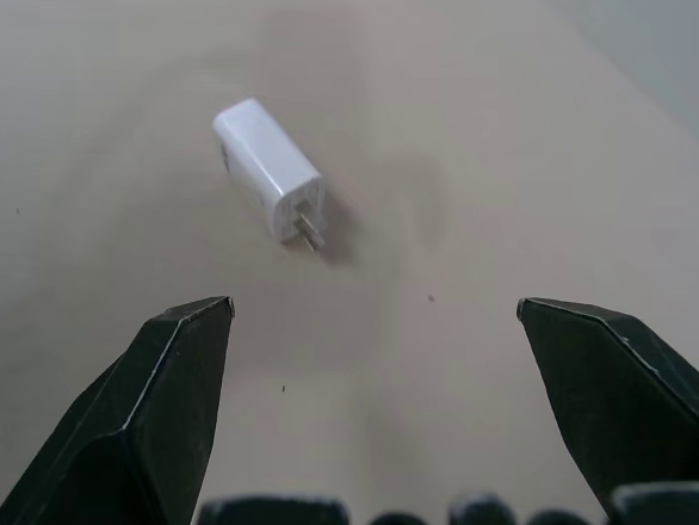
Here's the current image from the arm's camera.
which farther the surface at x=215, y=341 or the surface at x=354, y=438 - The surface at x=354, y=438.
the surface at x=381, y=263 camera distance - 21.3 cm.
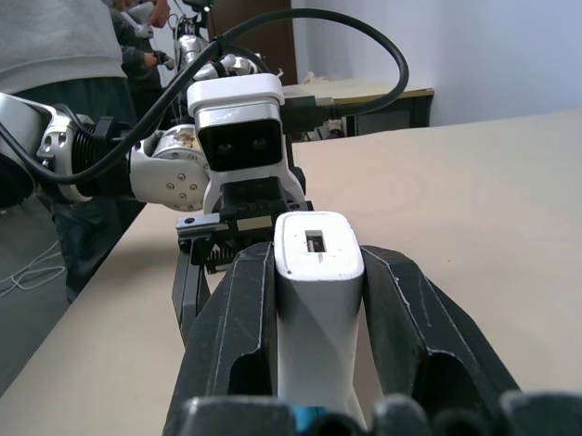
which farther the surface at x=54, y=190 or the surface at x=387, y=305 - The surface at x=54, y=190.
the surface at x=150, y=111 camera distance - 17.8 cm.
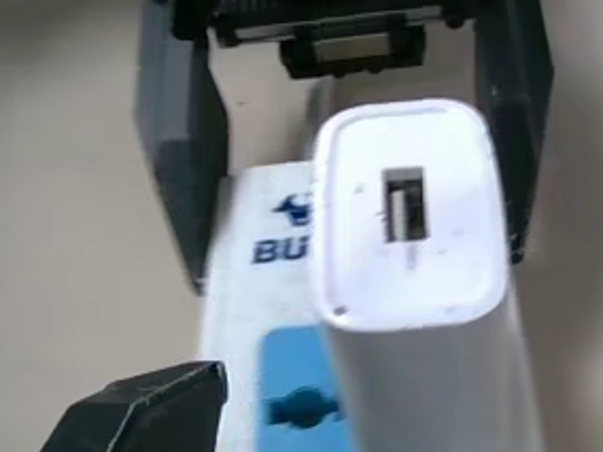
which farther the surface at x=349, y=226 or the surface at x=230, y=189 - The surface at x=230, y=189.
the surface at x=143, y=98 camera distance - 17.9 cm.
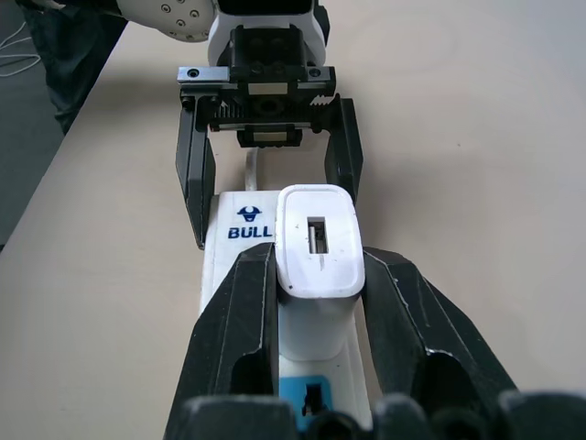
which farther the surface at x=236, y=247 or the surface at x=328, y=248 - The surface at x=236, y=247.
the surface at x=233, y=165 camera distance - 22.0 cm.
